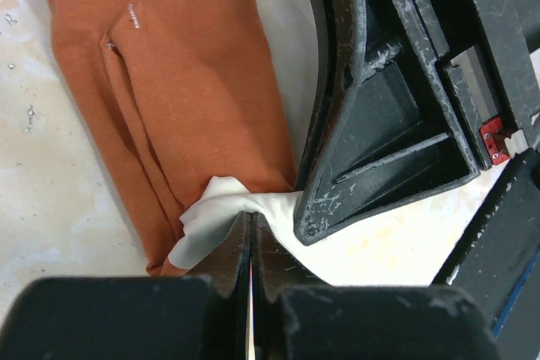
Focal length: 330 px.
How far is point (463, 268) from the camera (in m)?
0.236
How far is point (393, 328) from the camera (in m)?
0.031
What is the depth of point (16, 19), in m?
0.132
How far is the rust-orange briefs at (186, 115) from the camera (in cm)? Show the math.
Actual size: about 9.2 cm
Edges: (95, 143), (277, 88)
Size in the image = sqrt((277 - 95)^2 + (143 - 88)^2) = 190 px
Depth = focal length * actual size / size in the image = 330 * 9.2 / 190 = 16.0 cm
